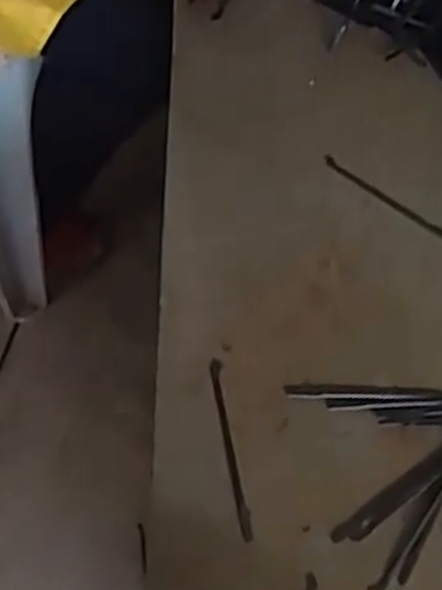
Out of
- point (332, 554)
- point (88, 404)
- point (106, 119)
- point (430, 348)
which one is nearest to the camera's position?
point (332, 554)

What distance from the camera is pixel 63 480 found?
97.9 centimetres

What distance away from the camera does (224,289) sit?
1.799 feet

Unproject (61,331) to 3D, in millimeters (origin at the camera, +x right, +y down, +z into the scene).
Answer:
(-200, 46, 1073)

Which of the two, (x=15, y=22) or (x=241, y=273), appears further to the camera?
(x=15, y=22)

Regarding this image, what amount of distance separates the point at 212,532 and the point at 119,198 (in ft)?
1.979

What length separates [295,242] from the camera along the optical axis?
1.872 ft

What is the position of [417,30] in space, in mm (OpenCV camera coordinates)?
(159, -215, 681)

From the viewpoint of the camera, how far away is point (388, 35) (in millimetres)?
680

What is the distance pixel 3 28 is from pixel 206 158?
23.6 centimetres

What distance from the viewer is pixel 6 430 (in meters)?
1.014

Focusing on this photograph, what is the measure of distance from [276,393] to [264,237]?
0.110 metres

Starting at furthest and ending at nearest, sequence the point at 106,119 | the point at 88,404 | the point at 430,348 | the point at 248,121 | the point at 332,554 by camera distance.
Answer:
1. the point at 88,404
2. the point at 106,119
3. the point at 248,121
4. the point at 430,348
5. the point at 332,554

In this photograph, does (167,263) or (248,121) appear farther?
(248,121)

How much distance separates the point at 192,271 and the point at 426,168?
0.204m

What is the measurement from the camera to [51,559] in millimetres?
927

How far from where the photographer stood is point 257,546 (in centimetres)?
47.6

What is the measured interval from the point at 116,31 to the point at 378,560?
525 mm

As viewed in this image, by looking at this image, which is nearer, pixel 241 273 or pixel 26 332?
pixel 241 273

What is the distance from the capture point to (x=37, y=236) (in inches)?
40.84

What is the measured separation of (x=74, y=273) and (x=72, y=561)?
1.219ft

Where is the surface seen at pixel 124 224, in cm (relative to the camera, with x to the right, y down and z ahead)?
(-11.9, -8.7, 105.0)

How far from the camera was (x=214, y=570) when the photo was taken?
1.534ft
